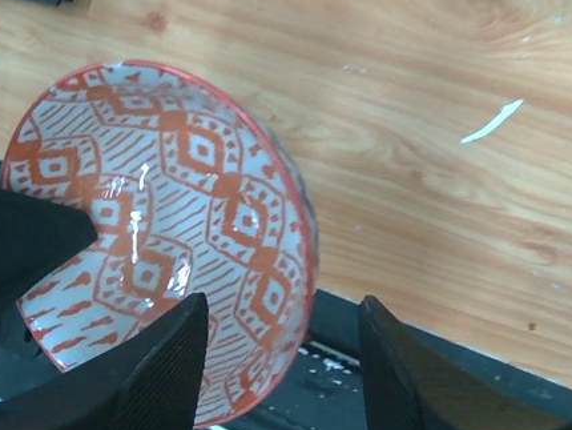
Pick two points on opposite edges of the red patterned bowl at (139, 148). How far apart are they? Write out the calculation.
True size ≈ 11.1 cm
Opposite edges: (2, 171), (312, 298)
Size in pixels = √((312 − 2)² + (298 − 171)²) = 335 px
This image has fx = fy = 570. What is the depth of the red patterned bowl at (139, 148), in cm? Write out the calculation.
Depth = focal length × true size ÷ size in pixels = 570 × 11.1 ÷ 335 = 18.9 cm
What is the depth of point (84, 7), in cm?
36.5
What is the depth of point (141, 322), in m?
0.220
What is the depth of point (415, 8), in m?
0.296
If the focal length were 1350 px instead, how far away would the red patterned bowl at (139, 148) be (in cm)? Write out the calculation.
Depth = focal length × true size ÷ size in pixels = 1350 × 11.1 ÷ 335 = 44.7 cm
